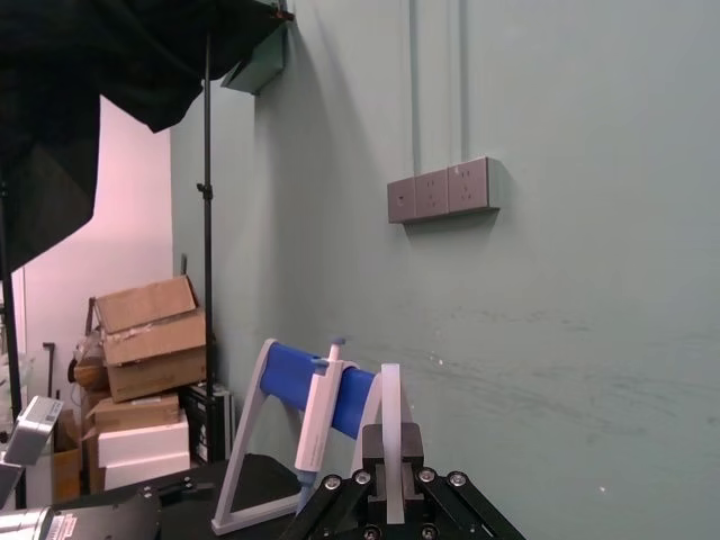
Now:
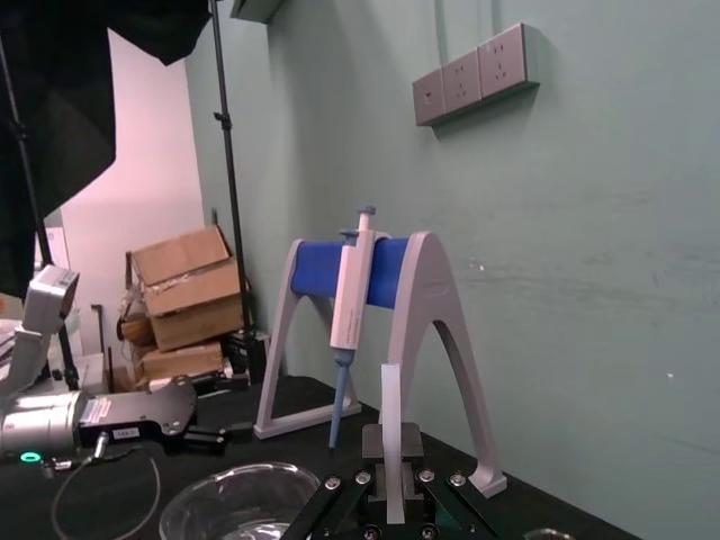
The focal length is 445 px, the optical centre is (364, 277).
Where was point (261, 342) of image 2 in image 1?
[221, 398]
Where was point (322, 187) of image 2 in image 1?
[295, 257]
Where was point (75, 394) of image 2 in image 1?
[44, 510]
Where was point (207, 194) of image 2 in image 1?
[179, 238]
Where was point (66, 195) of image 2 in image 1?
[38, 250]
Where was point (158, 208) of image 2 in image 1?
[126, 249]
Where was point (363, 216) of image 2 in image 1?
[334, 347]
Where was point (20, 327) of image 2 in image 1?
[2, 461]
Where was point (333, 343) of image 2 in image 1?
[298, 465]
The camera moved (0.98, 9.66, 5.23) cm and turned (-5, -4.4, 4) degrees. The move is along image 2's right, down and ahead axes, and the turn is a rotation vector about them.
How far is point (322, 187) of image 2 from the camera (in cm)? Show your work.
Same point in image 1: (295, 257)
Lens distortion: small
Corrected for the turn = (295, 257) rotated by (5, 4.4, -4) degrees = (327, 222)
Shift in y = 222 − 187 = 35 px
Pixels from centre = 222 − 277 = -55 px
Depth = (focal length × move down − pixels from centre × move ahead) ÷ shift = (445 × 9.66 − (-55) × 5.23) ÷ 35 = (4298.7 − (-287.65)) ÷ 35 = 4586.35 ÷ 35 = 131.0 cm
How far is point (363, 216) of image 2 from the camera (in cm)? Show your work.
Same point in image 1: (334, 347)
Lens distortion: small
Corrected for the turn = (334, 347) rotated by (5, 4.4, -4) degrees = (372, 308)
Shift in y = 308 − 216 = 92 px
Pixels from centre = 308 − 277 = 31 px
Depth = (focal length × move down − pixels from centre × move ahead) ÷ shift = (445 × 9.66 − 31 × 5.23) ÷ 92 = (4298.7 − 162.13) ÷ 92 = 4136.57 ÷ 92 = 45.0 cm
